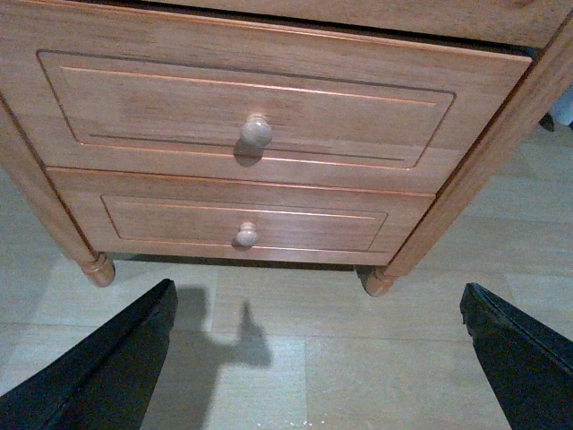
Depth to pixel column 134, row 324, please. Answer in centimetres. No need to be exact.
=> 8
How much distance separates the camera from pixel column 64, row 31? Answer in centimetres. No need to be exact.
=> 22
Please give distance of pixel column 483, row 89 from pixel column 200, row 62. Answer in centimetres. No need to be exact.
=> 20
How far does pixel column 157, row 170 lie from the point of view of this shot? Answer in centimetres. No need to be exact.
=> 32
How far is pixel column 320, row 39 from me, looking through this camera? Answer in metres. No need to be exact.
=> 0.22
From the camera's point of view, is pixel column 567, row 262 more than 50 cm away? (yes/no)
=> yes
